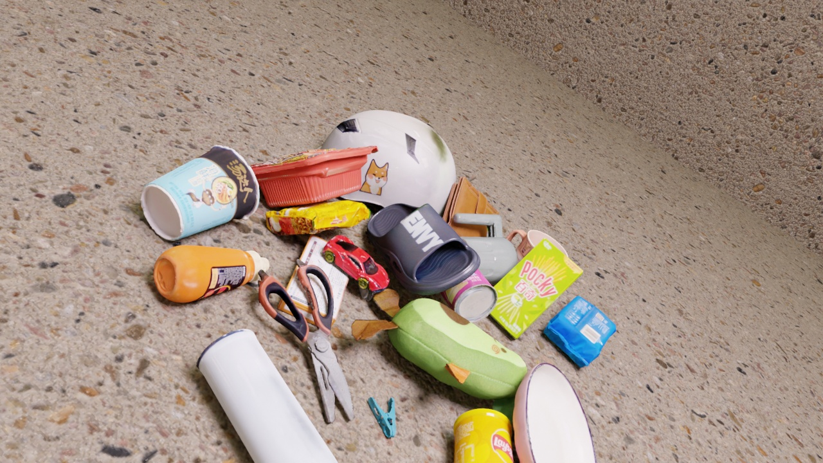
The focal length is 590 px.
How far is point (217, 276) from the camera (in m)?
0.694
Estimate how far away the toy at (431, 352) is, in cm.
78.5
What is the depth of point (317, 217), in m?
0.870
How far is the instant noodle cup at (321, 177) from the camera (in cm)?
92.1
